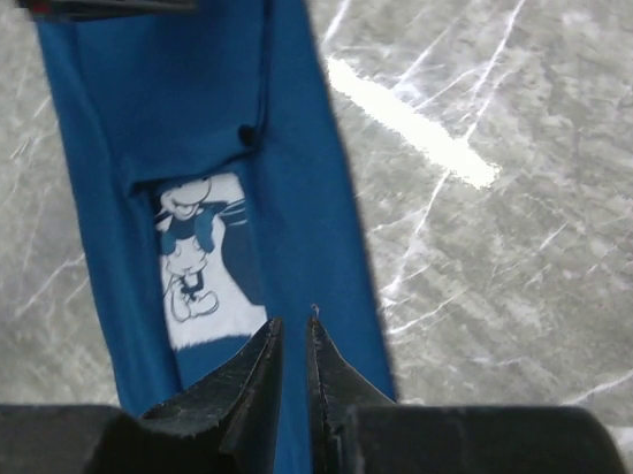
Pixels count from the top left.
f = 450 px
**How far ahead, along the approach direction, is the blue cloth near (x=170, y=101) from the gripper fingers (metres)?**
0.229 m

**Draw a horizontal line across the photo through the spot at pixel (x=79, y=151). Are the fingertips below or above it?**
below

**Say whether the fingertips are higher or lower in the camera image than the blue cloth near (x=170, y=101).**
lower

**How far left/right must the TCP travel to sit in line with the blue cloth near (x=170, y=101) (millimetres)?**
left by 99 mm

